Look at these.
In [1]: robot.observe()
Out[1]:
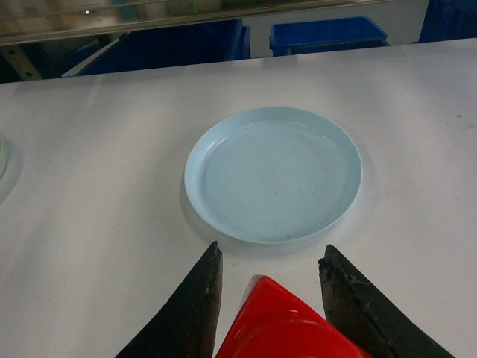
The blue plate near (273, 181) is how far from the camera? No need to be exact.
Maybe 327 mm.
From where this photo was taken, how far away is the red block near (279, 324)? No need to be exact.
The camera is 67 mm from the red block near (279, 324).
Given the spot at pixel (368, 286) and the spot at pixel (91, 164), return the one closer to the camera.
The nearer one is the spot at pixel (368, 286).
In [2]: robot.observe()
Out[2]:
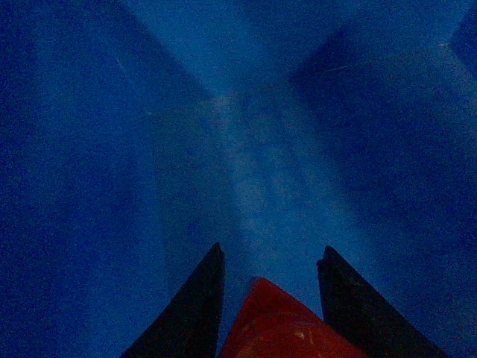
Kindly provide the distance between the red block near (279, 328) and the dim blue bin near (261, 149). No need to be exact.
Somewhere around 208 mm.
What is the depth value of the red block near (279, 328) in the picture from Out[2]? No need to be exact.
68 mm.
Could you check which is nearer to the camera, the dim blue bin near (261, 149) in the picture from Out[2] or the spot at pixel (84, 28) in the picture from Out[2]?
The spot at pixel (84, 28) in the picture from Out[2] is nearer.
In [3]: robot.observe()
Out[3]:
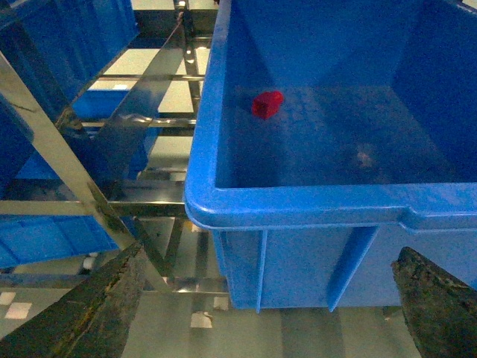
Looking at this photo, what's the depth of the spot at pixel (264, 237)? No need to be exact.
The spot at pixel (264, 237) sits about 177 mm away.
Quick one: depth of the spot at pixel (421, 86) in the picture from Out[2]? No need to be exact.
Estimated at 286 mm.
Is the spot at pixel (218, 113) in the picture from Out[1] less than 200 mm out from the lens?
No.
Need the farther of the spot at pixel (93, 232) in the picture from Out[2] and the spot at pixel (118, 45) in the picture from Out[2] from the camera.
That's the spot at pixel (118, 45) in the picture from Out[2].
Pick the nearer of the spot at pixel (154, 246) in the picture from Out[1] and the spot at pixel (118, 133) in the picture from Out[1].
Should be the spot at pixel (154, 246) in the picture from Out[1].
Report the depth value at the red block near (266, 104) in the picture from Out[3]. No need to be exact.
The depth is 518 mm.
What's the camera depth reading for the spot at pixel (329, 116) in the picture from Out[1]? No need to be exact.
387 mm or so.
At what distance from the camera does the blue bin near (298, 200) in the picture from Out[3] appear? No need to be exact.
The blue bin near (298, 200) in the picture from Out[3] sits about 159 mm away.
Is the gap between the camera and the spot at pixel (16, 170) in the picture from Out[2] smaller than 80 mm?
No.
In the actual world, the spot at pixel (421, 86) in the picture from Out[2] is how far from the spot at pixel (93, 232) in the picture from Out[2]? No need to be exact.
Approximately 307 mm.
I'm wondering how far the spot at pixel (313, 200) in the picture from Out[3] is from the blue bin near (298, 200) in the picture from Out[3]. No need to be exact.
The distance is about 8 mm.
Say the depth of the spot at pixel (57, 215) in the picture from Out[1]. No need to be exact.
Close to 339 mm.
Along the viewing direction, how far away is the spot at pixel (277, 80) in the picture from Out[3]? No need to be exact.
The depth is 599 mm.
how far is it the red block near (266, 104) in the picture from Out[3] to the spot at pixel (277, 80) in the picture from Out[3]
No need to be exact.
Just about 111 mm.
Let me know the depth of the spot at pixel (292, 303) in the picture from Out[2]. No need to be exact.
Its depth is about 92 mm.
